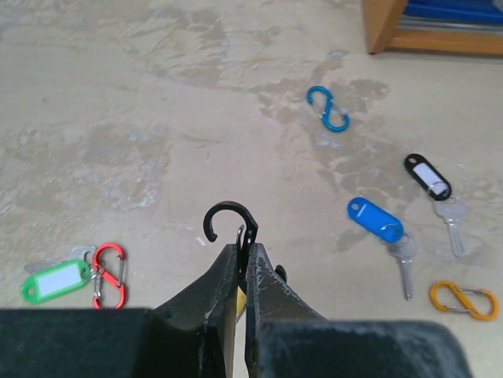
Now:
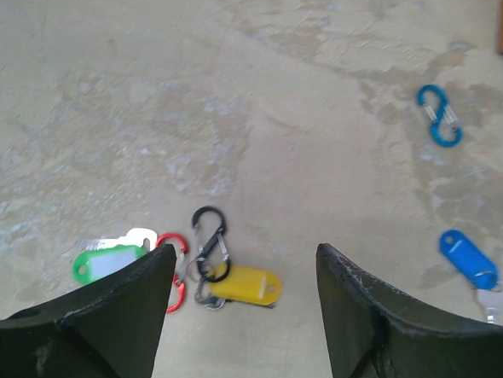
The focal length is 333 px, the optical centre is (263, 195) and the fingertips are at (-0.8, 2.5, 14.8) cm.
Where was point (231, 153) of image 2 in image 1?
[155, 169]
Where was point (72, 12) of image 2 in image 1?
[9, 83]
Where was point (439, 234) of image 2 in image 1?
[346, 203]
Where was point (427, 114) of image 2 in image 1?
[318, 109]
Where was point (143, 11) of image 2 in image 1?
[70, 73]
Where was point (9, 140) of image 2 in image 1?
out of view
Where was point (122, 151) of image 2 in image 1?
[60, 185]
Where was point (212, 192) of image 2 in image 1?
[142, 204]
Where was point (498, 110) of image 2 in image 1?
[377, 96]
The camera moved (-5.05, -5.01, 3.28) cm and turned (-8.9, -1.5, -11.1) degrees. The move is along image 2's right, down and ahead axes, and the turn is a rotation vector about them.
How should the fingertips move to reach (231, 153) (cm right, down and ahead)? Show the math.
Same point in image 1: (155, 169)
Lens distortion: small
Corrected for the turn = (155, 169) rotated by (8.9, 1.5, 11.1) degrees = (174, 96)
Parallax in x = 174 - 231 = -57 px
Pixels from centre = 174 - 263 = -89 px
Depth = (focal length * move right - pixels from centre * move ahead) / parallax = (333 * (-5.05) - (-89) * 3.28) / (-57) = (-1681.65 - (-291.92)) / (-57) = -1389.73 / (-57) = 24.4 cm
Right of the camera = (x - centre x) * depth / focal length = (231 - 263) * 24.4 / 333 = -2.3 cm
Down from the camera = (y - centre y) * depth / focal length = (153 - 195) * 24.4 / 333 = -3.1 cm
Offset = (right, down, depth) - fingertips = (-2.3, -3.1, 24.4) - (-0.8, 2.5, 14.8) = (-1.5, -5.6, 9.6) cm
Would the fingertips close on that exact spot? no
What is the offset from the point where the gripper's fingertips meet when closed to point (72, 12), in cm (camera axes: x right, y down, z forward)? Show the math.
Same point in image 1: (9, 83)
Lens distortion: small
Corrected for the turn = (9, 83) rotated by (8.9, 1.5, 11.1) degrees = (36, -26)
Parallax in y = -26 - 12 = -38 px
Pixels from centre = -26 - 195 = -221 px
Depth = (focal length * move down - pixels from centre * move ahead) / parallax = (333 * (-5.01) - (-221) * 3.28) / (-38) = (-1668.33 - (-724.88)) / (-38) = -943.45 / (-38) = 24.8 cm
Right of the camera: about -14.4 cm
Down from the camera: about -13.8 cm
Offset = (right, down, depth) - fingertips = (-14.4, -13.8, 24.8) - (-0.8, 2.5, 14.8) = (-13.6, -16.3, 10.0) cm
Would the fingertips close on that exact spot? no
